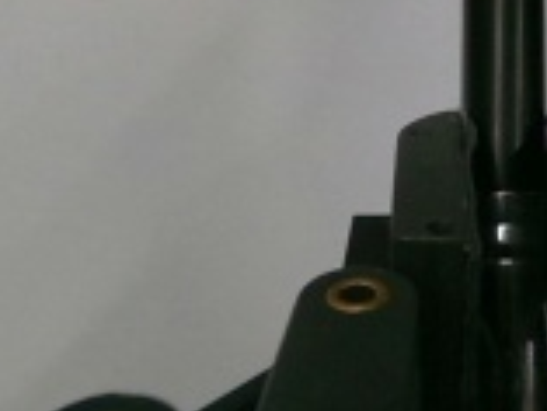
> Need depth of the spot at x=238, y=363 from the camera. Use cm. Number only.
19.8
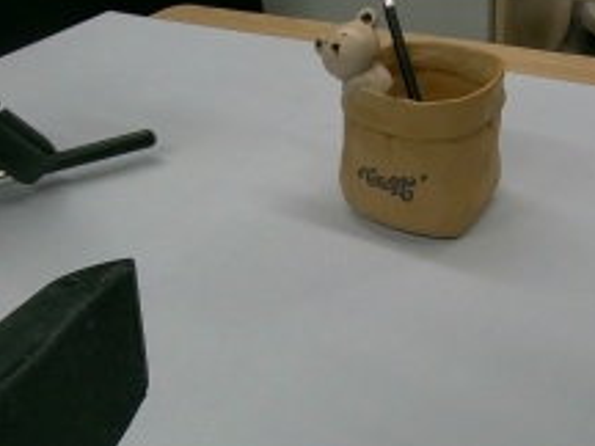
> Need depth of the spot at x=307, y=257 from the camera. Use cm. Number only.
30.5
